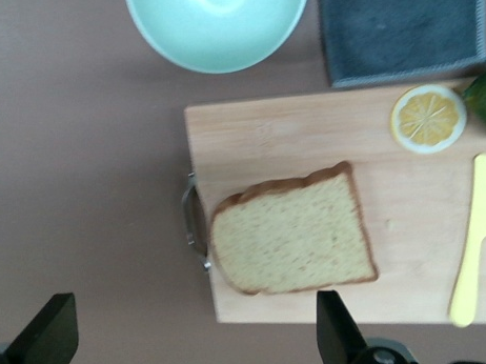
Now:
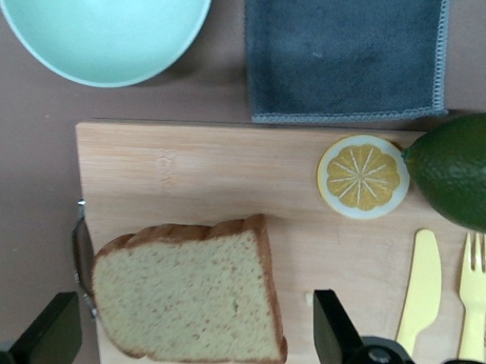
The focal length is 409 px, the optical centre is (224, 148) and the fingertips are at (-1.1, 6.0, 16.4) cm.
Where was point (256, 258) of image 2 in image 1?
[348, 195]
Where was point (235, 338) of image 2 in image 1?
[335, 264]
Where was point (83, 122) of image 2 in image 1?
[190, 106]
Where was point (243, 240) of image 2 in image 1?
[337, 182]
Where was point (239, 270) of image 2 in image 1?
[335, 208]
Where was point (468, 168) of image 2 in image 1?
out of view
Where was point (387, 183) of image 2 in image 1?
[448, 121]
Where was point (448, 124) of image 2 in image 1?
out of view
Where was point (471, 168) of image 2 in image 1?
out of view
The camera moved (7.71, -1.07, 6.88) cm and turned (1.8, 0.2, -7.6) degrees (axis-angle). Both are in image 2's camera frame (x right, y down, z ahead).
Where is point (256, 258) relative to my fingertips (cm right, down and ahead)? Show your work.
In image 1: (348, 195)
Lens distortion: small
Without the rotation = (348, 195) rotated by (-1.8, -0.2, 7.6) degrees = (339, 224)
Parallax in x = 339 - 256 = 83 px
Pixels from centre = 339 - 224 = 115 px
Depth = (focal length · move right - pixels from centre · move ahead) / parallax = (409 · 7.71 - 115 · 6.88) / 83 = (3153.39 - 791.2) / 83 = 2362.19 / 83 = 28.5 cm
Right of the camera = (x - centre x) · depth / focal length = (256 - 224) · 28.5 / 409 = 2.2 cm
Down from the camera = (y - centre y) · depth / focal length = (258 - 148) · 28.5 / 409 = 7.7 cm
From the fingertips = (right, down, depth) - fingertips = (2.2, 7.7, 28.5) - (-1.1, 6.0, 16.4) = (3.3, 1.7, 12.1) cm
Would the fingertips close on that exact spot? no
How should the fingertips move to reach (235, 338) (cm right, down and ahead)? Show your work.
In image 1: (335, 264)
Lens distortion: small
Without the rotation = (335, 264) rotated by (-1.8, -0.2, 7.6) degrees = (317, 292)
Parallax in x = 317 - 235 = 82 px
Pixels from centre = 317 - 224 = 93 px
Depth = (focal length · move right - pixels from centre · move ahead) / parallax = (409 · 7.71 - 93 · 6.88) / 82 = (3153.39 - 639.84) / 82 = 2513.55 / 82 = 30.7 cm
Right of the camera = (x - centre x) · depth / focal length = (235 - 224) · 30.7 / 409 = 0.8 cm
Down from the camera = (y - centre y) · depth / focal length = (338 - 148) · 30.7 / 409 = 14.3 cm
From the fingertips = (right, down, depth) - fingertips = (0.8, 14.3, 30.7) - (-1.1, 6.0, 16.4) = (1.9, 8.3, 14.3) cm
Would the fingertips close on that exact spot? no
